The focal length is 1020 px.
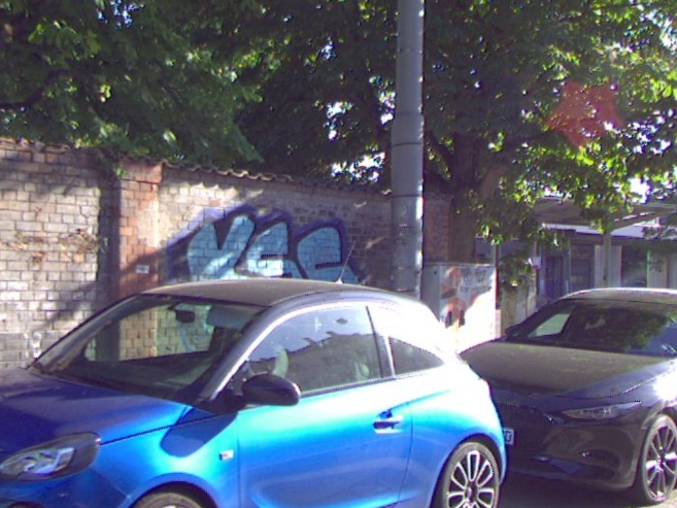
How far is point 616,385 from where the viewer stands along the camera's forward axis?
7.41 metres

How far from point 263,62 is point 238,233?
6.02 meters

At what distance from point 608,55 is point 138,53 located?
5.67m

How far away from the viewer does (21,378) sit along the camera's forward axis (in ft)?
15.9

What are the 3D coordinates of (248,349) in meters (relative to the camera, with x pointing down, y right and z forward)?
(0.45, -0.44, 4.97)

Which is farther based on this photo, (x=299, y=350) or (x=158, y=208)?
(x=158, y=208)

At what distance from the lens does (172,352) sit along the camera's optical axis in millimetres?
5137

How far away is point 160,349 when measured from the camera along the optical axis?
504 centimetres

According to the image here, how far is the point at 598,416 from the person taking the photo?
24.0ft

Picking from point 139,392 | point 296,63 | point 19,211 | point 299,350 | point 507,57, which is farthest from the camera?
point 296,63

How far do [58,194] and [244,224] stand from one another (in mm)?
2221

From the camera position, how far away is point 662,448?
758cm

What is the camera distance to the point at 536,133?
14.9m

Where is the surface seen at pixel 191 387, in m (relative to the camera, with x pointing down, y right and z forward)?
(0.60, -0.69, 4.70)

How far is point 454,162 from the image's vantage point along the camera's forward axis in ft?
51.3

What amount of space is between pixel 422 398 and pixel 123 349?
169 cm

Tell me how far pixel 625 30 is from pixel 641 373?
25.5 ft

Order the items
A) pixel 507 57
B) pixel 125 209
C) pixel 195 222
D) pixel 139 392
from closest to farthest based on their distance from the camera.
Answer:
pixel 139 392, pixel 125 209, pixel 195 222, pixel 507 57

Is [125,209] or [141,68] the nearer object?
[125,209]

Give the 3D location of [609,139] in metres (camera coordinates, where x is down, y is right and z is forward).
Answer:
(-1.59, 3.82, 15.81)

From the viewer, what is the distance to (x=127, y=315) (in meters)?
5.45

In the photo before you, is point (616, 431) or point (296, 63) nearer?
point (616, 431)

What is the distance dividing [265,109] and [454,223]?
3537mm
